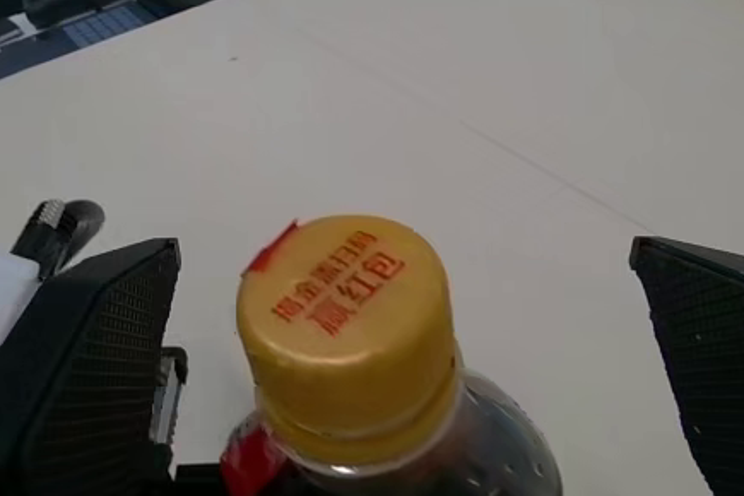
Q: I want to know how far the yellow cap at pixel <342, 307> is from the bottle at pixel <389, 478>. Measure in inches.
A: 1.2
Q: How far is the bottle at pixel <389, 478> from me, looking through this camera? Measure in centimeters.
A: 9.5
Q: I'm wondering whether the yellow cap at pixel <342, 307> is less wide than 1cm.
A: no
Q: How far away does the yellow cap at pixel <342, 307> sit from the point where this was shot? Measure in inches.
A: 3.2
